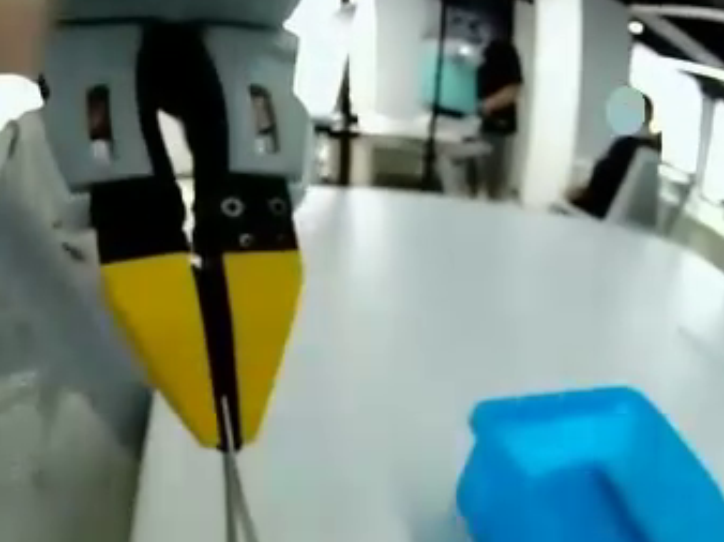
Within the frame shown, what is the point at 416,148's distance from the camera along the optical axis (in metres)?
2.186

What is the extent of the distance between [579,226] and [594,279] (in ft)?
1.077

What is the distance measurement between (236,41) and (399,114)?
4.316 metres

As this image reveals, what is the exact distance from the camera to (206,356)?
95 millimetres

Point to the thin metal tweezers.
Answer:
(234,540)

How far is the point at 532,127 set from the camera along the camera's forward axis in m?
3.923

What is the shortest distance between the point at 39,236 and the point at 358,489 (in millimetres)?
212

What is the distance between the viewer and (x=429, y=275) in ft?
1.526

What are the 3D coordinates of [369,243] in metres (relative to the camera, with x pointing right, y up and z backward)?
(0.009, 0.032, -0.532)

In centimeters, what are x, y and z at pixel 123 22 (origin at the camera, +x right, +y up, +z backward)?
(-6.4, 8.1, -11.1)

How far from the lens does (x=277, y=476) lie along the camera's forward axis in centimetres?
19.8

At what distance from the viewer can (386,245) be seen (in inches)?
20.88

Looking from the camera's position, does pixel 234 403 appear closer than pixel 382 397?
Yes

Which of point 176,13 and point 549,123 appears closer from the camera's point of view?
point 176,13

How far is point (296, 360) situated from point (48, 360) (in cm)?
15.6

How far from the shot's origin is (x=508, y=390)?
294 millimetres

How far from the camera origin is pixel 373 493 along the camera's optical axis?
0.197 meters

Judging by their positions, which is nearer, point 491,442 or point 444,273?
point 491,442
